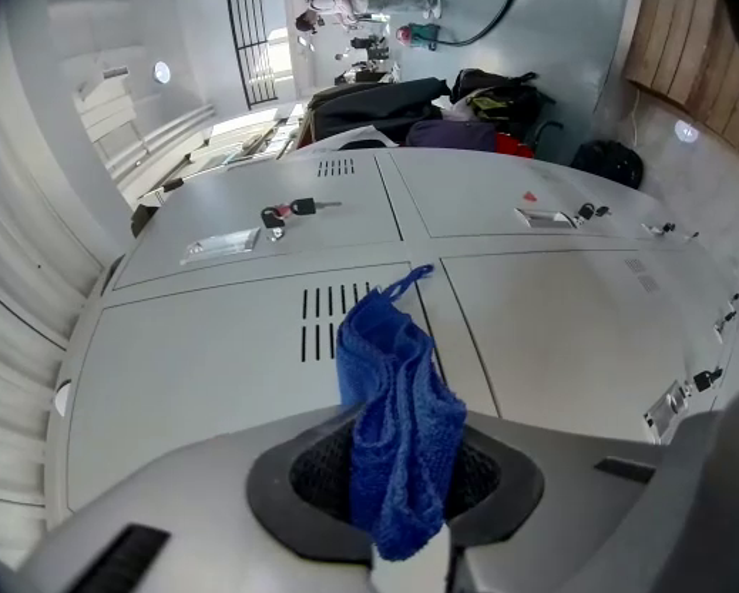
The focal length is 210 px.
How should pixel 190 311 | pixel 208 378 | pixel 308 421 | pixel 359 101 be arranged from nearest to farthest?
1. pixel 308 421
2. pixel 208 378
3. pixel 190 311
4. pixel 359 101

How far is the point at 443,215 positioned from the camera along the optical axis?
0.819ft

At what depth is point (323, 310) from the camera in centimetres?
18.0

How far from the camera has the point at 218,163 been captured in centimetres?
270.3

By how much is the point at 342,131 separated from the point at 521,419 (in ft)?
4.025

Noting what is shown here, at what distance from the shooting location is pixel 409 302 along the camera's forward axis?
0.590 feet

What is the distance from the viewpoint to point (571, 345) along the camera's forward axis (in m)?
0.143

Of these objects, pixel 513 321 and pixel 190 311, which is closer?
pixel 513 321

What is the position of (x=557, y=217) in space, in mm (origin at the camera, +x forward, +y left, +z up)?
(254, -292, 127)

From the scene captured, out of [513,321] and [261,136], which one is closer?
[513,321]

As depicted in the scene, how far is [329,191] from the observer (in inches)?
11.50

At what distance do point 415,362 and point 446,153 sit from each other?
44.9 centimetres

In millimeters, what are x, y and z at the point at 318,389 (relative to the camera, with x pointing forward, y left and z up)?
(142, 36, -65)

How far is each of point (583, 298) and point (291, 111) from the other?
5.600m

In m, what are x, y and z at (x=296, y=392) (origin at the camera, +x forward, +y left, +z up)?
(0.141, 0.052, -0.067)

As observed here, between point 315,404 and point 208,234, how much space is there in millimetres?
271

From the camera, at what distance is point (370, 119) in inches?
34.93

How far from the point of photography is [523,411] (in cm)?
11.9

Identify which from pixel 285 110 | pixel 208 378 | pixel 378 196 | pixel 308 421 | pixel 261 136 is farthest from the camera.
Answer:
pixel 285 110

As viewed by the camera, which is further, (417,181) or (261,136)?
(261,136)

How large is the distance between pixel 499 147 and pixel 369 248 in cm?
97.3

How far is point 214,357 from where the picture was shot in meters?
0.158

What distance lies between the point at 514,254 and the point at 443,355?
0.505 ft
